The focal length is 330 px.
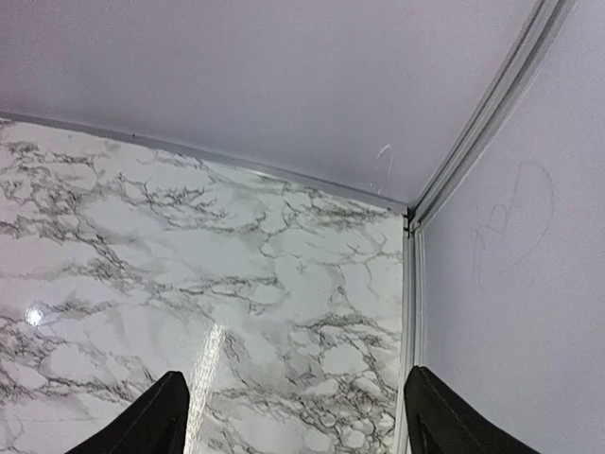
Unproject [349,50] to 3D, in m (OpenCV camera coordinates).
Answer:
(0.069, -0.221, 0.371)

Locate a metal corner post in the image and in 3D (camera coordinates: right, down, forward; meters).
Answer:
(473, 132), at (0.251, -0.129, 0.399)

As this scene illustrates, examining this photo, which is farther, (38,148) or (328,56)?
(38,148)

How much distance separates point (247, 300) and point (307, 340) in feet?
0.289

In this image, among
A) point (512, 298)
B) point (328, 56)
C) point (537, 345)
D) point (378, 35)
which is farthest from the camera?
point (328, 56)

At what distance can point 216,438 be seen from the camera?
287mm

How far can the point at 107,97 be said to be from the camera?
482 mm

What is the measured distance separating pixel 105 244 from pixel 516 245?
50.6cm

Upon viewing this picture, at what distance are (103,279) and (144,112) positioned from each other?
29.6 cm

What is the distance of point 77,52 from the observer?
1.353 ft

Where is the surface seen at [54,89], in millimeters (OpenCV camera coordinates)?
(-466, -262, 475)

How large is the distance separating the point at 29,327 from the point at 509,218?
593 mm

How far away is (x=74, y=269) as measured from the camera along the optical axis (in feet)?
1.190

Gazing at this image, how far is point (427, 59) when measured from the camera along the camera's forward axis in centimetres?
35.4

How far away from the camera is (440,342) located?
37.9 cm

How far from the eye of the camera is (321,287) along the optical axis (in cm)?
42.0

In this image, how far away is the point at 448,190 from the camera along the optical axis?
1.559 feet
